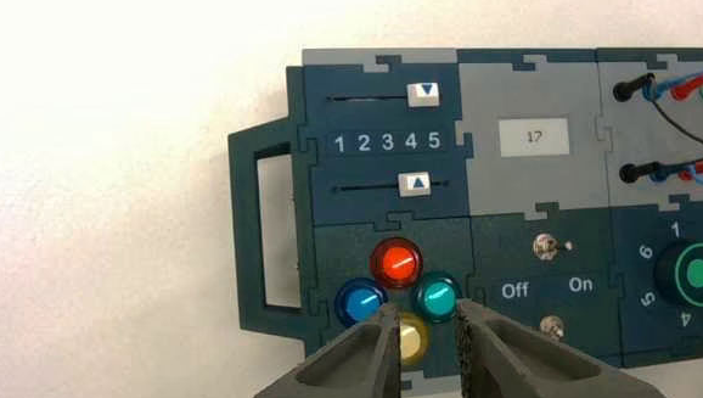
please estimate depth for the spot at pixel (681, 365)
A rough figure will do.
roughly 16 inches
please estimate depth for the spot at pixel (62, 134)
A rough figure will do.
roughly 15 inches
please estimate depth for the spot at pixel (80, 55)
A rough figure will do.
roughly 16 inches
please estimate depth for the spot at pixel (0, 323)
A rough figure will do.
roughly 15 inches
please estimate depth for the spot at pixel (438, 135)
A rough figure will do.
roughly 13 inches
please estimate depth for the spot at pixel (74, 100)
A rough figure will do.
roughly 16 inches
